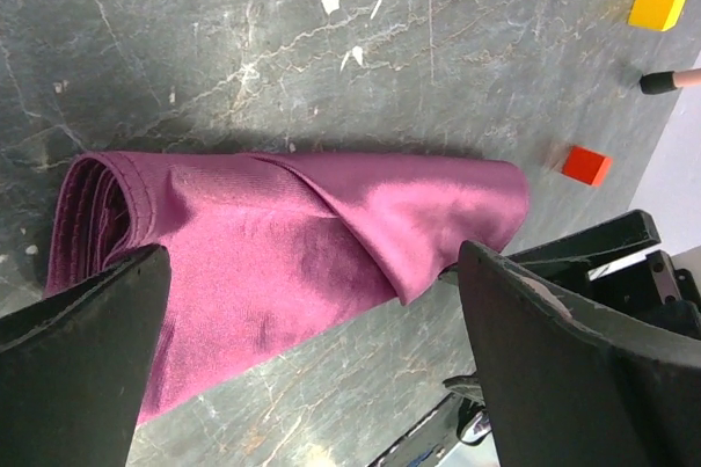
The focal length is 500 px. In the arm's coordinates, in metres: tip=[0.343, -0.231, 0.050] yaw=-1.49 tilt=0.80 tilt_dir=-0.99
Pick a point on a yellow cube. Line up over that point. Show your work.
Yellow cube: at (658, 2)
Going straight down, the gripper lands at: (256, 215)
Gap right in the image ≈ 0.347 m
Gap up in the image ≈ 0.028 m
Image right, in the arm's axes = (cos(yaw), sin(yaw)) = (cos(-1.49), sin(-1.49)) = (0.081, -0.997)
Image up, in the arm's axes = (-sin(yaw), cos(yaw)) = (0.997, 0.081)
Move = gap right × image right + gap up × image up = 0.347 × (0.081, -0.997) + 0.028 × (0.997, 0.081) = (0.056, -0.344) m
New position = tip + move = (0.343, -0.231) + (0.056, -0.344) = (0.399, -0.575) m
Distance to move = √(0.056² + (-0.344)²) = 0.349 m
Lined up already (within 0.02 m)? 0.349 ≥ 0.02, so no
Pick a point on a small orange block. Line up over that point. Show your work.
Small orange block: at (586, 165)
Going straight down, the gripper lands at: (256, 215)
Gap right in the image ≈ 0.319 m
Gap up in the image ≈ -0.094 m (as if seen from straight overhead; perspective puts the point's pixel above the landing spot)
Image right, in the arm's axes = (cos(yaw), sin(yaw)) = (cos(-1.49), sin(-1.49)) = (0.081, -0.997)
Image up, in the arm's axes = (-sin(yaw), cos(yaw)) = (0.997, 0.081)
Move = gap right × image right + gap up × image up = 0.319 × (0.081, -0.997) + (-0.094) × (0.997, 0.081) = (-0.068, -0.326) m
New position = tip + move = (0.343, -0.231) + (-0.068, -0.326) = (0.275, -0.557) m
Distance to move = √((-0.068)² + (-0.326)²) = 0.333 m
Lined up already (within 0.02 m)? 0.333 ≥ 0.02, so no
